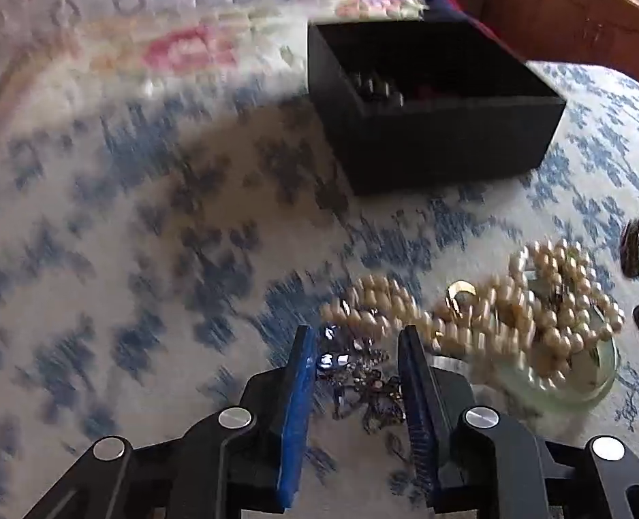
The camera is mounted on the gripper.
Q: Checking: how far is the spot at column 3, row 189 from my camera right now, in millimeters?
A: Depth: 234 mm.
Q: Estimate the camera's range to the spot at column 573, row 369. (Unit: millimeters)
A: The spot at column 573, row 369 sits about 151 mm away.
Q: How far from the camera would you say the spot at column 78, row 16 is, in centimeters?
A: Depth: 150.5 cm.
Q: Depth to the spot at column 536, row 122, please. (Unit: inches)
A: About 8.1 in from the camera.
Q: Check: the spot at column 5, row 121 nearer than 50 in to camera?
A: yes
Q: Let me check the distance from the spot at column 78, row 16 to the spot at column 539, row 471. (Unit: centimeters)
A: ~222.0 cm
